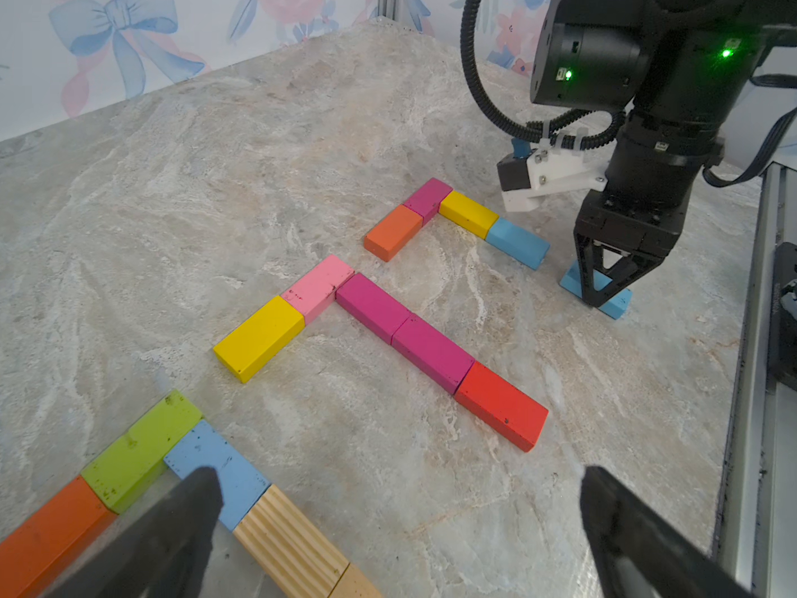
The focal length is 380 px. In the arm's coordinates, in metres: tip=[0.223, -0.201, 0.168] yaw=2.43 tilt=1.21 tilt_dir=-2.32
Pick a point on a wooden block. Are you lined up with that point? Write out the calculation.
Wooden block: at (291, 549)
Where the gripper would land if lowered straight down: (377, 564)
Gap right in the image ≈ -0.048 m
Gap up in the image ≈ 0.005 m
Image right, in the arm's axes = (cos(yaw), sin(yaw)) = (cos(2.43), sin(2.43)) = (-0.757, 0.653)
Image up, in the arm's axes = (-sin(yaw), cos(yaw)) = (-0.653, -0.757)
Move = gap right × image right + gap up × image up = -0.048 × (-0.757, 0.653) + 0.005 × (-0.653, -0.757) = (0.033, -0.035) m
New position = tip + move = (0.223, -0.201) + (0.033, -0.035) = (0.256, -0.236) m
Length of the move = √(0.033² + (-0.035)²) = 0.048 m
Lined up (within 0.02 m)? 0.048 ≥ 0.02, so no
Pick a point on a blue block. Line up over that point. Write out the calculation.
Blue block: at (201, 449)
Where the gripper would land if lowered straight down: (377, 564)
Gap right in the image ≈ -0.110 m
Gap up in the image ≈ 0.051 m
Image right, in the arm's axes = (cos(yaw), sin(yaw)) = (cos(2.43), sin(2.43)) = (-0.757, 0.653)
Image up, in the arm's axes = (-sin(yaw), cos(yaw)) = (-0.653, -0.757)
Move = gap right × image right + gap up × image up = -0.110 × (-0.757, 0.653) + 0.051 × (-0.653, -0.757) = (0.050, -0.110) m
New position = tip + move = (0.223, -0.201) + (0.050, -0.110) = (0.273, -0.311) m
Length of the move = √(0.050² + (-0.110)²) = 0.121 m
Lined up before moving (within 0.02 m)? 0.121 ≥ 0.02, so no
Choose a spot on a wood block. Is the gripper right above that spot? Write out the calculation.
Wood block: at (269, 329)
Where the gripper would land if lowered straight down: (377, 564)
Gap right in the image ≈ -0.087 m
Gap up in the image ≈ 0.132 m
Image right, in the arm's axes = (cos(yaw), sin(yaw)) = (cos(2.43), sin(2.43)) = (-0.757, 0.653)
Image up, in the arm's axes = (-sin(yaw), cos(yaw)) = (-0.653, -0.757)
Move = gap right × image right + gap up × image up = -0.087 × (-0.757, 0.653) + 0.132 × (-0.653, -0.757) = (-0.020, -0.157) m
New position = tip + move = (0.223, -0.201) + (-0.020, -0.157) = (0.203, -0.358) m
Length of the move = √((-0.020)² + (-0.157)²) = 0.158 m
Lined up (within 0.02 m)? 0.158 ≥ 0.02, so no
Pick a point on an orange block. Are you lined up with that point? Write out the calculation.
Orange block: at (44, 545)
Where the gripper would land if lowered straight down: (377, 564)
Gap right in the image ≈ -0.174 m
Gap up in the image ≈ 0.006 m
Image right, in the arm's axes = (cos(yaw), sin(yaw)) = (cos(2.43), sin(2.43)) = (-0.757, 0.653)
Image up, in the arm's axes = (-sin(yaw), cos(yaw)) = (-0.653, -0.757)
Move = gap right × image right + gap up × image up = -0.174 × (-0.757, 0.653) + 0.006 × (-0.653, -0.757) = (0.128, -0.118) m
New position = tip + move = (0.223, -0.201) + (0.128, -0.118) = (0.351, -0.319) m
Length of the move = √(0.128² + (-0.118)²) = 0.174 m
Lined up (within 0.02 m)? 0.174 ≥ 0.02, so no
